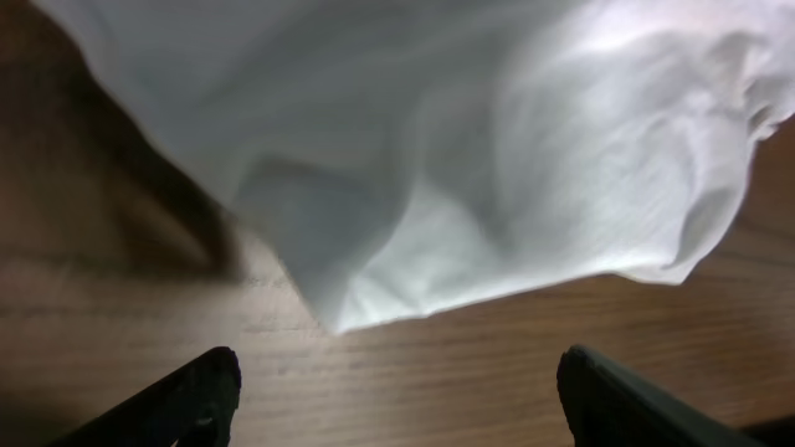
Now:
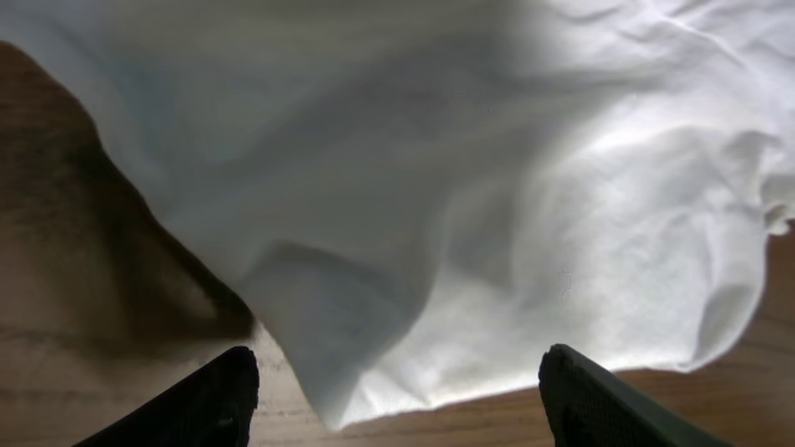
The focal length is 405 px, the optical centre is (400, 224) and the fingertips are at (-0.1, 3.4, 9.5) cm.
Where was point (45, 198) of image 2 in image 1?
[47, 127]
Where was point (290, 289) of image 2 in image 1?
[278, 203]
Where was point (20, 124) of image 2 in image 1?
[14, 59]
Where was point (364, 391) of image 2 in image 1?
[357, 298]
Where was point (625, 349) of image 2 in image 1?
[604, 252]
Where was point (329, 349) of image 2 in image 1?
[319, 256]
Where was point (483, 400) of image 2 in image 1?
[473, 308]
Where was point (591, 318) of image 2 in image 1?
[571, 223]
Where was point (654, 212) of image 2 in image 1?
[632, 118]
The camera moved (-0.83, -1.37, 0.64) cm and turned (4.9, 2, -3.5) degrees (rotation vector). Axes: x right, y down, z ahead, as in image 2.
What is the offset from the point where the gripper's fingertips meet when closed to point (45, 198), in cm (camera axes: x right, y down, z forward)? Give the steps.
Match in image 1: (47, 127)
Lens distortion: small
Without the rotation = (47, 127) rotated by (-4.9, -2, 3.5) degrees = (34, 139)
Disparity in y = 139 - 198 = -59 px
Pixels from centre = 139 - 224 = -85 px
Depth = (focal length × move down - pixels from centre × move ahead) / disparity = (405 × (-1.37) - (-85) × 0.64) / (-59) = (-554.85 - (-54.4)) / (-59) = -500.45 / (-59) = 8.5 cm
Right of the camera ≈ -7.6 cm
Down from the camera ≈ -0.6 cm
Offset = (right, down, depth) - fingertips = (-7.6, -0.6, 8.5) - (-0.1, 3.4, 9.5) = (-7.5, -4.0, -1.0) cm
Between the fingers? no
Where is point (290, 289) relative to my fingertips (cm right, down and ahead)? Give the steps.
Match in image 1: (278, 203)
Lens distortion: small
Without the rotation = (278, 203) rotated by (-4.9, -2, 3.5) degrees = (263, 230)
Disparity in y = 230 - 289 = -59 px
Pixels from centre = 230 - 224 = 6 px
Depth = (focal length × move down - pixels from centre × move ahead) / disparity = (405 × (-1.37) - 6 × 0.64) / (-59) = (-554.85 - 3.84) / (-59) = -558.69 / (-59) = 9.5 cm
Right of the camera = (x - centre x) × depth / focal length = (290 - 400) × 9.5 / 405 = -2.6 cm
Down from the camera = (y - centre y) × depth / focal length = (289 - 224) × 9.5 / 405 = 1.5 cm
Offset = (right, down, depth) - fingertips = (-2.6, 1.5, 9.5) - (-0.1, 3.4, 9.5) = (-2.5, -1.9, 0.0) cm
Between the fingers? maybe
